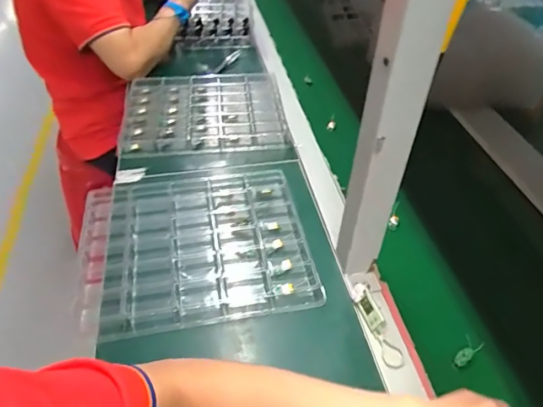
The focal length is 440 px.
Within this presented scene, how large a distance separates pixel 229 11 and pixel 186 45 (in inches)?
8.64

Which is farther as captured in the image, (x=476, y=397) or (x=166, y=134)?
(x=166, y=134)

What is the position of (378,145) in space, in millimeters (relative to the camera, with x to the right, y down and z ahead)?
(104, -56, 421)

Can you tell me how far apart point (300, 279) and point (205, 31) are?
28.97 inches

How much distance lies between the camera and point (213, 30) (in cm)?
104.5

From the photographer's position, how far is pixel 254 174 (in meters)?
0.677

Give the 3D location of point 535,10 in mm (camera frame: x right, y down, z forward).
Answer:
(774, -566, 1288)

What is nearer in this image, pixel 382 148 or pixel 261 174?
pixel 382 148

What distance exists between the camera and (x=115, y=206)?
634 mm

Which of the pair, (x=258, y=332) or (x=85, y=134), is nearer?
(x=258, y=332)

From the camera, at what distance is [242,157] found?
2.440 feet

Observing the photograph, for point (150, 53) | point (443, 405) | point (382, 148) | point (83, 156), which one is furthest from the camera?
point (83, 156)

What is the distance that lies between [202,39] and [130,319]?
749 millimetres

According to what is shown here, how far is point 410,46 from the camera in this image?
0.359 metres

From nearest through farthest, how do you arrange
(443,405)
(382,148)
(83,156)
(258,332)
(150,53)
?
(443,405) → (382,148) → (258,332) → (150,53) → (83,156)

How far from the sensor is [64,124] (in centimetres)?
109.1

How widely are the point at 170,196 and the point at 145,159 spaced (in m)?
0.117

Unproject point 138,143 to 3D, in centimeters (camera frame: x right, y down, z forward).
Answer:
(-22.3, -10.1, 73.3)

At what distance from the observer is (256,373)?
1.282 feet

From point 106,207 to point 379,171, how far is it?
1.310 feet

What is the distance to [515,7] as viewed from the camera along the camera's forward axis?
1.270 meters

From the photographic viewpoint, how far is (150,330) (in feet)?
1.631

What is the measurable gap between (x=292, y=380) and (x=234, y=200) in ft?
1.064
